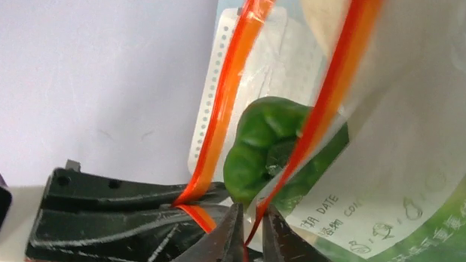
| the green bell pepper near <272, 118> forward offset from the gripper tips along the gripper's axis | 0.04 meters. |
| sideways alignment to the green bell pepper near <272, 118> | 0.01 meters to the right. |
